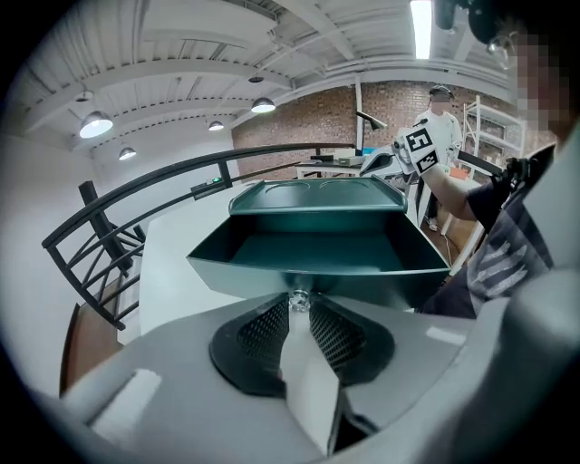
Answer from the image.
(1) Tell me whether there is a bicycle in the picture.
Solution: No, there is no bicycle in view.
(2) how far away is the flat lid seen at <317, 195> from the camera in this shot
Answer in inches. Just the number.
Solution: 7.5
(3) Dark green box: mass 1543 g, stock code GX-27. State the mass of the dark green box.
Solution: 1543 g
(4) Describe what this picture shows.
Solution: A wide-angle gripper view shows an open dark green box on a white table, with a black railing, a brick wall, hanging lamps and two people in the room around it.
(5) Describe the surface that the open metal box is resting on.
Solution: The box is on a smooth white tabletop.
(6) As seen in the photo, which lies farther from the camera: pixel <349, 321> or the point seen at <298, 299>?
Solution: point seen at <298, 299>
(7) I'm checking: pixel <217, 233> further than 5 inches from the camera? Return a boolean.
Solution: True
